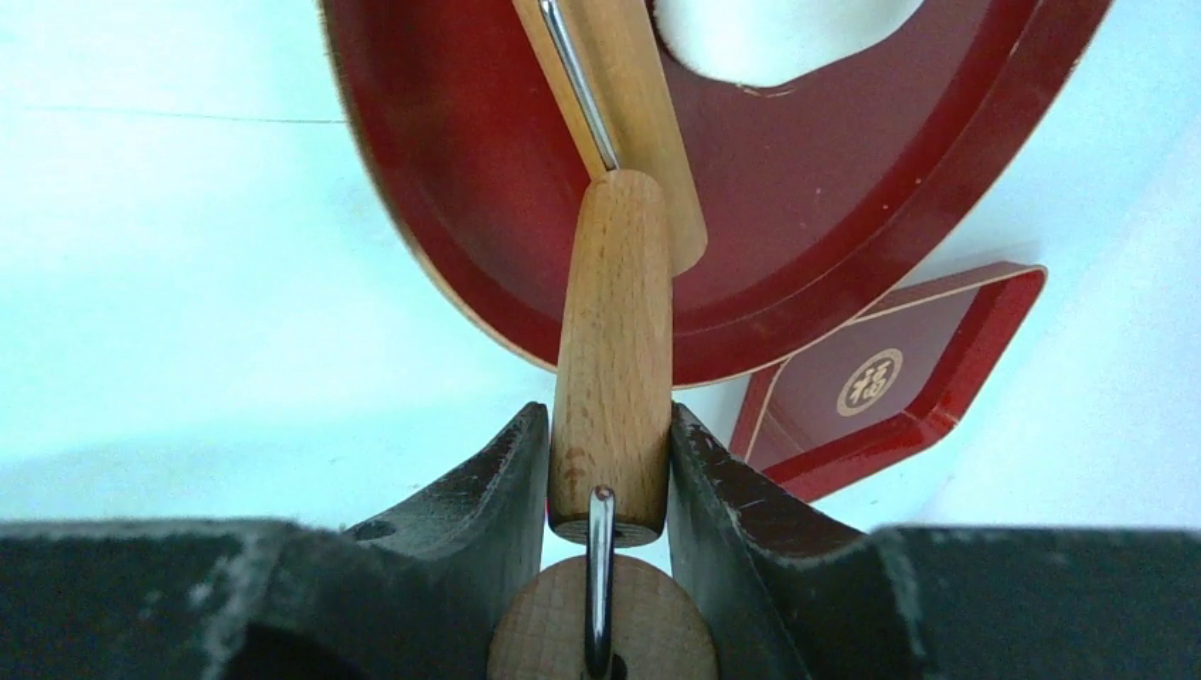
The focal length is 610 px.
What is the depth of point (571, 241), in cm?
21.7
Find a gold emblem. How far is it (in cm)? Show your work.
Position in the image: (873, 376)
Endpoints: (839, 412), (900, 351)
Span in pixels = √((900 − 839)² + (412 − 351)²) = 86 px
Real span ≈ 5.6 cm
Distance from the camera = focal length × real span / span in pixels = 610 × 5.6 / 86 = 39.7 cm
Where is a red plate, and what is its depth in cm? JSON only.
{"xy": [849, 162], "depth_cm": 26.6}
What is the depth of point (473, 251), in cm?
19.7
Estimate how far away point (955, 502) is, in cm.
61.8
